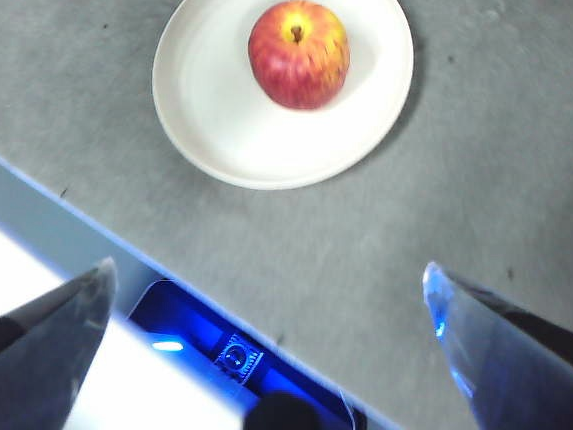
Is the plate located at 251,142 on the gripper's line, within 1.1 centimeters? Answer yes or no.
No

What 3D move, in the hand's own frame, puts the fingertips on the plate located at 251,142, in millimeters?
Left: 17 millimeters / down: 22 millimeters / forward: 228 millimeters

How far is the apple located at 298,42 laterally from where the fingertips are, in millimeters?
Right: 17 millimeters

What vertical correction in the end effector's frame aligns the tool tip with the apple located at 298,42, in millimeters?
Up: 55 millimeters

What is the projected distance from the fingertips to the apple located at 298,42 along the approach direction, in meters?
0.199 meters

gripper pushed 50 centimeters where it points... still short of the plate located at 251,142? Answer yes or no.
No

